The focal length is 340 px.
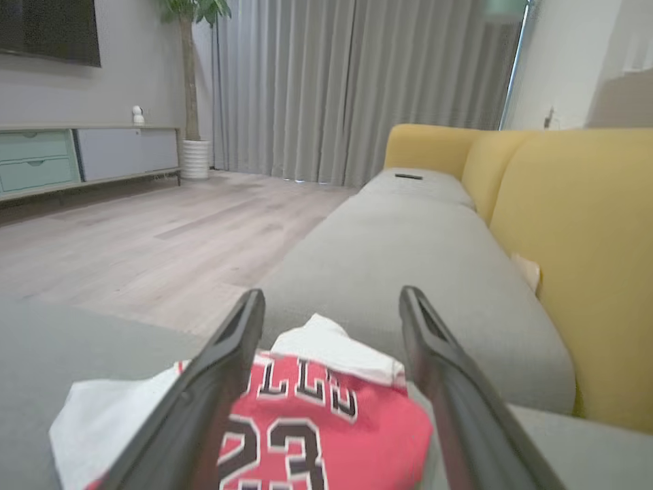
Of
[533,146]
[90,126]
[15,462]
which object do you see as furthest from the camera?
[90,126]

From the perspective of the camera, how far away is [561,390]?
47.2cm

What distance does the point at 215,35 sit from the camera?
12.049ft

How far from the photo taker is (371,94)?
3425mm

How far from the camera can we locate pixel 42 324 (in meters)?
0.40

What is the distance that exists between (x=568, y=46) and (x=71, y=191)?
3.25 m

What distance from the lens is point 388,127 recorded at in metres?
3.47

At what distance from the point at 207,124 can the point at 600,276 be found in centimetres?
402.8

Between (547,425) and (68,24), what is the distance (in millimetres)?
3021

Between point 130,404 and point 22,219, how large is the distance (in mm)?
2211

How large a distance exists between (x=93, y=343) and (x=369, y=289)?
40.3 centimetres

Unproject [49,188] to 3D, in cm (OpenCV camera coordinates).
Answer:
(-159.6, -32.4, 192.7)

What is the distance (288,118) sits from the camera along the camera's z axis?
145.79 inches

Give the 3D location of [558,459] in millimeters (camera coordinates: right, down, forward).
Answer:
(201, 185, 268)

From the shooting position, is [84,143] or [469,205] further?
[84,143]

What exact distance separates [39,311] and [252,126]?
3.72 meters

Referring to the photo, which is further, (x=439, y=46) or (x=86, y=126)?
(x=439, y=46)

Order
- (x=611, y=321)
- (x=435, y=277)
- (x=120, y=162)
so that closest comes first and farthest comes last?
(x=611, y=321), (x=435, y=277), (x=120, y=162)

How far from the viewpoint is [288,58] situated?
3537 mm

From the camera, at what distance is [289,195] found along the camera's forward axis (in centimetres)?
303.2

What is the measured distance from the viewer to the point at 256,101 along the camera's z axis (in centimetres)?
374.8

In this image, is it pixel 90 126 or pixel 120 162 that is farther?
pixel 120 162

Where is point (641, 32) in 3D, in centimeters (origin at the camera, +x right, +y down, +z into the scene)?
(118.9, -80.7, 125.6)
